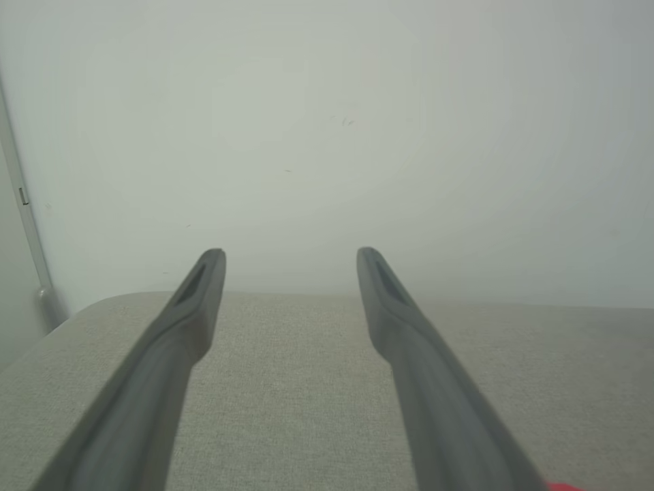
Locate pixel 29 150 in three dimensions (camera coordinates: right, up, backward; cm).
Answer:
(-59.9, 19.1, -61.4)

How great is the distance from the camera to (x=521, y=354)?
1.280ft

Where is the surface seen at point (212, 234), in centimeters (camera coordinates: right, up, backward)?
(-23.7, 2.4, -68.3)

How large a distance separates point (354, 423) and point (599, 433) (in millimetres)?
209

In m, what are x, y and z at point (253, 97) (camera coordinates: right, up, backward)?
(-0.133, 0.267, -0.586)

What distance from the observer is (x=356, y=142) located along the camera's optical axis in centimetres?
61.7

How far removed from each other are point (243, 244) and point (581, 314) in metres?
0.578

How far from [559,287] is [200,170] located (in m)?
0.773

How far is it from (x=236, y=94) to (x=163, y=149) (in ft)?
0.583

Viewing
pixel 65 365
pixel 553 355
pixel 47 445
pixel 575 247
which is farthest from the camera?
pixel 575 247

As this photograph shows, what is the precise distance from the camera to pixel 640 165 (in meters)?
0.635

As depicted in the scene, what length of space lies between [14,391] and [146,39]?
1.845ft

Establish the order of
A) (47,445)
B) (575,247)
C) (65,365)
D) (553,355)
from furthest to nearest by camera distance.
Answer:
(575,247), (553,355), (65,365), (47,445)

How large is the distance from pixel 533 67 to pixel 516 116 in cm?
8.2

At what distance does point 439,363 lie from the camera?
6.8 cm

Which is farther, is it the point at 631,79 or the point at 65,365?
the point at 631,79

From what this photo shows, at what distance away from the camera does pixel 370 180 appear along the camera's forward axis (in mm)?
642

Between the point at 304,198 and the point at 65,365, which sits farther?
the point at 304,198

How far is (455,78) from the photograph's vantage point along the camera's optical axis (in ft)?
1.900

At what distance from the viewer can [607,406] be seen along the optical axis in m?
0.323

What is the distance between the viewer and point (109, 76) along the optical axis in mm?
566

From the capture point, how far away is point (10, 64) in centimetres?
55.0

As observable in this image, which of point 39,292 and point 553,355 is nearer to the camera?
point 553,355
